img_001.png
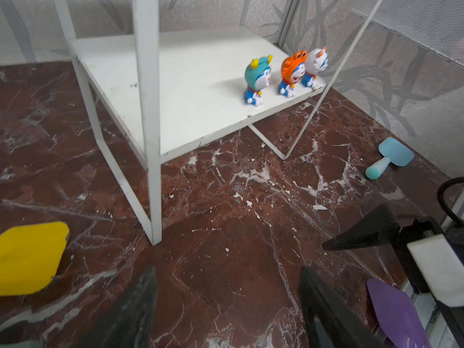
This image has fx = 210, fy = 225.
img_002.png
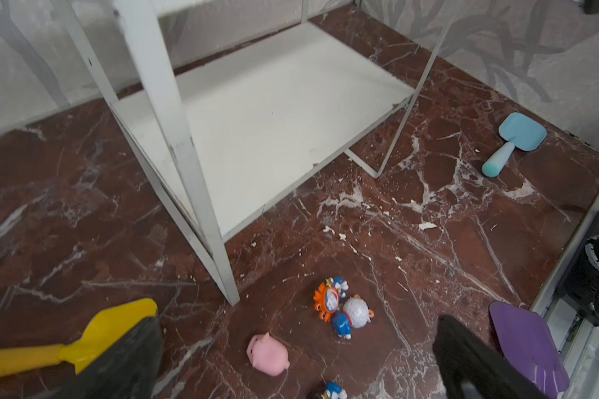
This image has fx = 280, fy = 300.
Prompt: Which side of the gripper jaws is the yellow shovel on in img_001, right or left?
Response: Left.

